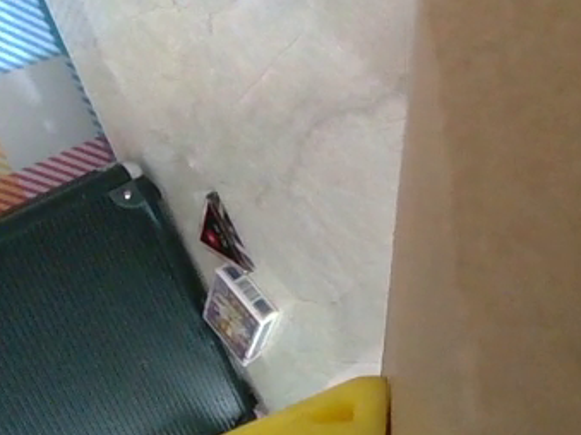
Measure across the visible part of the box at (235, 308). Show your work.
True span: about 6.8 cm
Endpoints: (212, 281), (264, 344)
Apparent span = sqrt((264 - 212)^2 + (344 - 281)^2) = 82 px
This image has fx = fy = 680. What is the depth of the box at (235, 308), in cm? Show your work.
Distance = focal length * true span / apparent span = 680 * 6.8 / 82 = 56.4 cm
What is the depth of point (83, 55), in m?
0.59
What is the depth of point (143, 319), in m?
0.57
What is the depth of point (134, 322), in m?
0.57
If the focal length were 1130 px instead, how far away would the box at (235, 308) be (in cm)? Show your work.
Distance = focal length * true span / apparent span = 1130 * 6.8 / 82 = 93.7 cm
